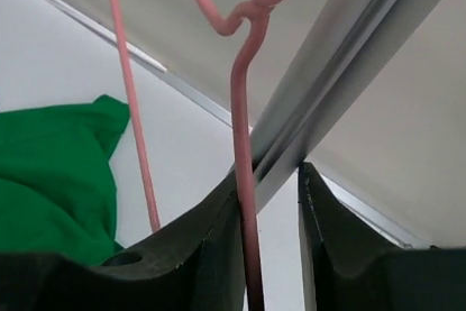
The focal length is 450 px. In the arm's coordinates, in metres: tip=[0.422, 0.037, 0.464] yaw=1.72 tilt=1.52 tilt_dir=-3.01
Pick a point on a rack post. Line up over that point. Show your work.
Rack post: at (378, 35)
Spot straight below the gripper: (275, 173)
Offset right in the picture: about -0.002 m
Offset up in the picture: about -0.002 m
Picture right, in the arm's axes = (cos(yaw), sin(yaw)) = (cos(1.72), sin(1.72)) = (-0.149, 0.989)
Picture up, in the arm's axes = (-sin(yaw), cos(yaw)) = (-0.989, -0.149)
Move = offset right * picture right + offset up * picture up = -0.002 * (-0.149, 0.989) + (-0.002) * (-0.989, -0.149) = (0.002, -0.002) m
Goal = tip + move = (0.422, 0.037) + (0.002, -0.002) = (0.424, 0.035) m
Length of the move = sqrt(0.002^2 + (-0.002)^2) = 0.003 m
Already lined up (within 0.02 m)? 0.003 < 0.02, so yes
